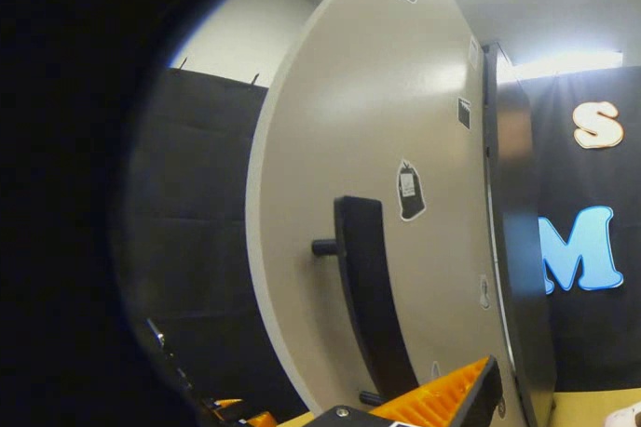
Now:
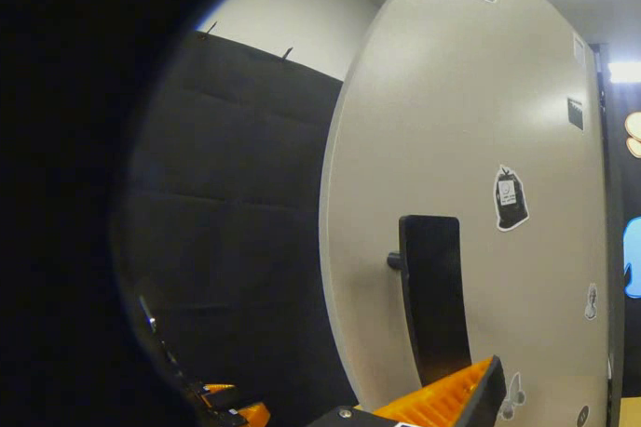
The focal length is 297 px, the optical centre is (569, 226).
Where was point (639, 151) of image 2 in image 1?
[587, 141]
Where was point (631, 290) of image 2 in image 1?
[584, 282]
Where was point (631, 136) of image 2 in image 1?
[578, 127]
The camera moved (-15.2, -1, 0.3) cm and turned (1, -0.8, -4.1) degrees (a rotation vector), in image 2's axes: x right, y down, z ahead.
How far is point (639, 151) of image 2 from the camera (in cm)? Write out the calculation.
Match in image 1: (587, 141)
Lens distortion: too large to triangulate
Estimated depth: about 104.3 cm
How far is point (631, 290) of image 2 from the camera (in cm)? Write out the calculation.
Match in image 1: (584, 282)
Lens distortion: too large to triangulate
Estimated depth: about 91.0 cm
